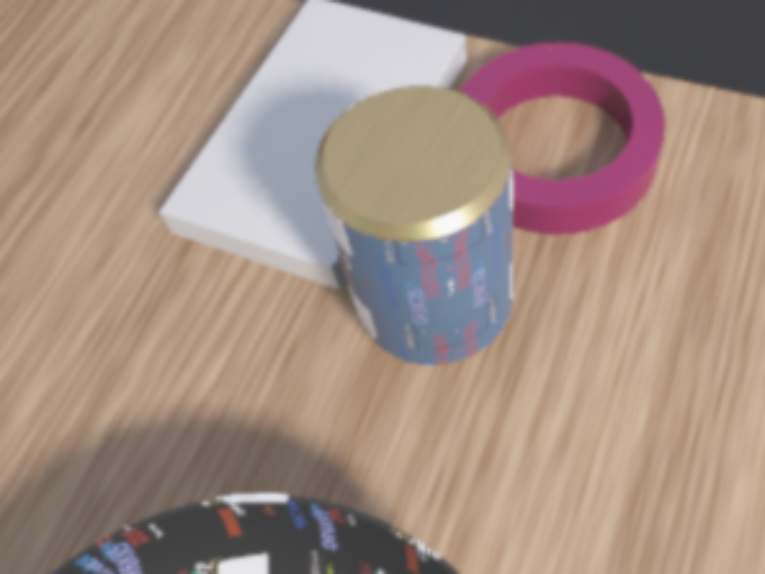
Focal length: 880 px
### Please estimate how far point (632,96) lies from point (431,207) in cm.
18 centimeters

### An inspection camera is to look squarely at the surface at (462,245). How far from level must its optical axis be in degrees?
0°

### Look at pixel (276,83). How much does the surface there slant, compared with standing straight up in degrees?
90°

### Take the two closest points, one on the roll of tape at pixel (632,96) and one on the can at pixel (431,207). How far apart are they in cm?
2 centimeters

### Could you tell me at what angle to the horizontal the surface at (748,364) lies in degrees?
0°

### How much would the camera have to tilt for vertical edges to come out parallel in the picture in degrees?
58°

